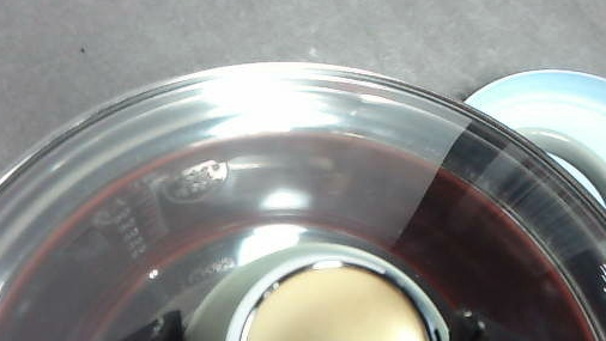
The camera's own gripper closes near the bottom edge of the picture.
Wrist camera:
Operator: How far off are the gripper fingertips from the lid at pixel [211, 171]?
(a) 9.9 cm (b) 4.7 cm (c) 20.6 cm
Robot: a
